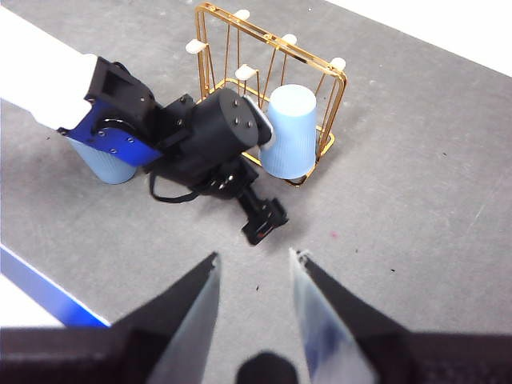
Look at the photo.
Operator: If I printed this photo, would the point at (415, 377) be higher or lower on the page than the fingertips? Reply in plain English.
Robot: The point at (415, 377) is lower in the photo.
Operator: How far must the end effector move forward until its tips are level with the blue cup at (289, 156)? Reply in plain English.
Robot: 335 mm.
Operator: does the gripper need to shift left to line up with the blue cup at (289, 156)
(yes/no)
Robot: No
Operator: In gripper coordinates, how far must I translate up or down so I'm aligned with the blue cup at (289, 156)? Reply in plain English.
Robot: Go 54 mm down.
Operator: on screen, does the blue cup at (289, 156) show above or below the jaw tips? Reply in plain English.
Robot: In the shot, the blue cup at (289, 156) is above the jaw tips.
